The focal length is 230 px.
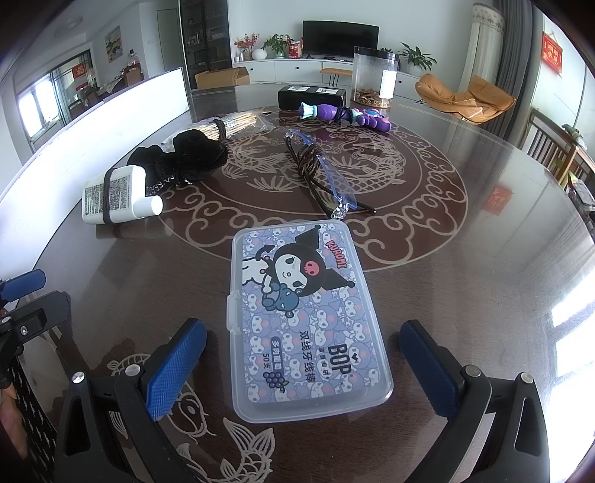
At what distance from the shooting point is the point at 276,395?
2.77 inches

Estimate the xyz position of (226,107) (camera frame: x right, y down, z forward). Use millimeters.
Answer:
(-141, -280, 351)

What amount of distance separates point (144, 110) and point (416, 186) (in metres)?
0.423

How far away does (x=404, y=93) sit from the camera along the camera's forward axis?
1941mm

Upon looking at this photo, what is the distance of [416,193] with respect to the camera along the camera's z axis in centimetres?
18.8

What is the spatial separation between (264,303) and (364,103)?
1.397 feet

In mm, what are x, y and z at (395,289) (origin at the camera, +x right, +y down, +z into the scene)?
(58, 21, 131)

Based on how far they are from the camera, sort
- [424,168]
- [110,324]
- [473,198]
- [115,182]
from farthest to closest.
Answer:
[424,168] > [473,198] > [115,182] > [110,324]

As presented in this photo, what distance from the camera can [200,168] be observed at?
169 millimetres

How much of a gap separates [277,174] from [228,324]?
6.00 inches

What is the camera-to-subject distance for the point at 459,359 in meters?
0.101

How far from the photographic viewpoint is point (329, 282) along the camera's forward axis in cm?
9.6

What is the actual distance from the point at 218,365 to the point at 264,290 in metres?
0.052

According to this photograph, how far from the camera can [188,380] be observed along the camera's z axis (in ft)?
0.320

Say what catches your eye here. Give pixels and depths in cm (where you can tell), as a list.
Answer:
- purple toy [346, 113]: 26.1 cm
- cartoon lid [304, 319]: 8.7 cm
- black box [312, 96]: 29.1 cm
- clear jar [374, 75]

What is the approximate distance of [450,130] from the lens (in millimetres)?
322

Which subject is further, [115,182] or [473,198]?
[473,198]

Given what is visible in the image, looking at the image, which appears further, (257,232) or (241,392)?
(257,232)
